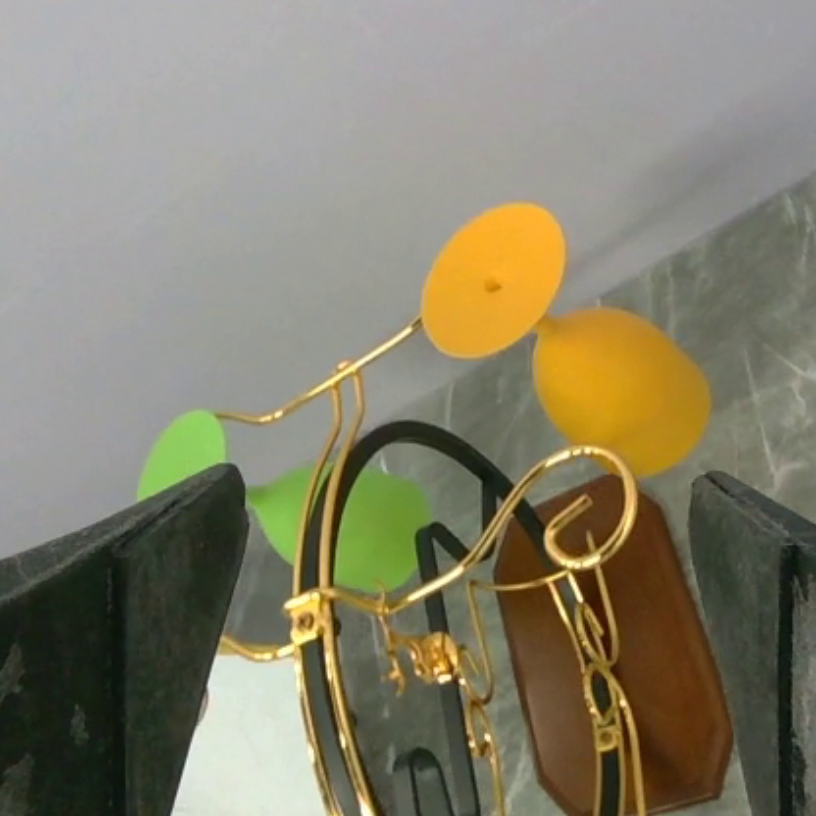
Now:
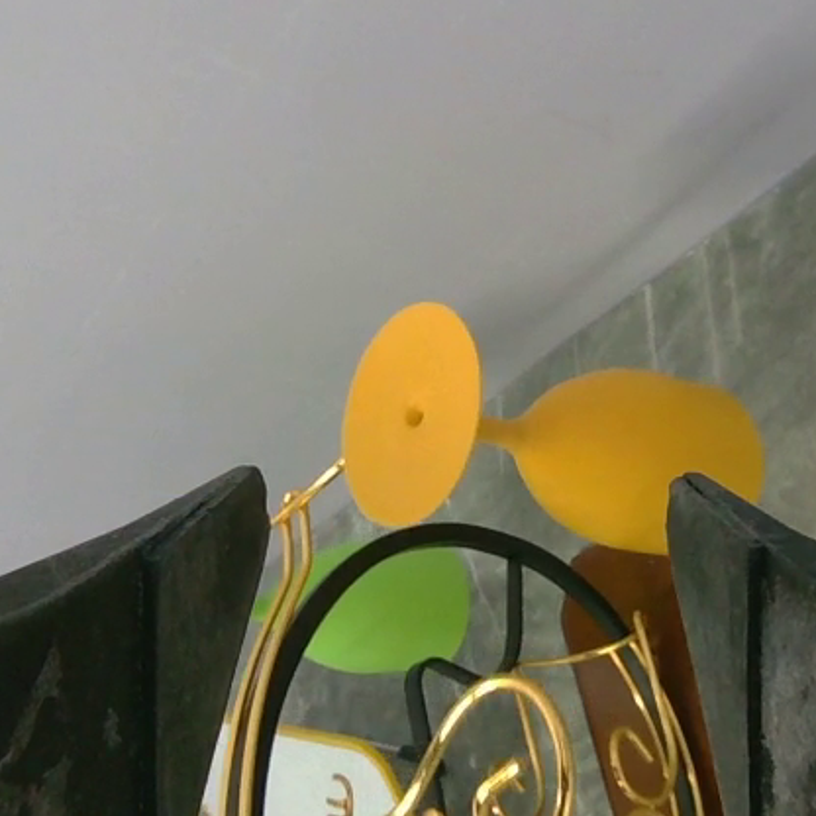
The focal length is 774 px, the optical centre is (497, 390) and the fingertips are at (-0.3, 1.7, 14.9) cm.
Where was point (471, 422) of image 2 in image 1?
[547, 295]
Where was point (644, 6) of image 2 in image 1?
[662, 58]
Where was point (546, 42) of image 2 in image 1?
[587, 68]
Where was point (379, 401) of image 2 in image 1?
[461, 273]
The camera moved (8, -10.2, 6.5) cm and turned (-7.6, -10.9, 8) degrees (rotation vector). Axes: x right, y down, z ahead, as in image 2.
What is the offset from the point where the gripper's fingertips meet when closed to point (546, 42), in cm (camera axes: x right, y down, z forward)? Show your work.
In image 1: (587, 68)
Lens distortion: small
Corrected for the turn = (587, 68) rotated by (7.6, 10.9, -8) degrees = (694, -97)
Disparity in x = 694 - 546 = 148 px
Pixels from centre = 694 - 497 = 197 px
Depth = (focal length * move right - pixels from centre * move ahead) / disparity = (774 * 8 - 197 * 6.5) / 148 = (6192 - 1280.5) / 148 = 4911.5 / 148 = 33.2 cm
Right of the camera ≈ 2.1 cm
Down from the camera ≈ -15.1 cm
From the fingertips = (right, down, depth) - fingertips = (2.1, -15.1, 33.2) - (-0.3, 1.7, 14.9) = (2.4, -16.8, 18.3) cm
Would the fingertips close on that exact spot? no
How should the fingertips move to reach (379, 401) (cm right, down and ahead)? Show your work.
In image 1: (461, 273)
Lens distortion: small
Corrected for the turn = (461, 273) rotated by (7.6, 10.9, -8) degrees = (586, 160)
Disparity in y = 160 - 401 = -241 px
Pixels from centre = 160 - 390 = -230 px
Depth = (focal length * move down - pixels from centre * move ahead) / disparity = (774 * (-10.2) - (-230) * 6.5) / (-241) = (-7894.8 - (-1495)) / (-241) = -6399.8 / (-241) = 26.6 cm
Right of the camera = (x - centre x) * depth / focal length = (379 - 497) * 26.6 / 774 = -4.1 cm
Down from the camera = (y - centre y) * depth / focal length = (401 - 390) * 26.6 / 774 = 0.4 cm
From the fingertips = (right, down, depth) - fingertips = (-4.1, 0.4, 26.6) - (-0.3, 1.7, 14.9) = (-3.8, -1.3, 11.7) cm
Would the fingertips close on that exact spot? no
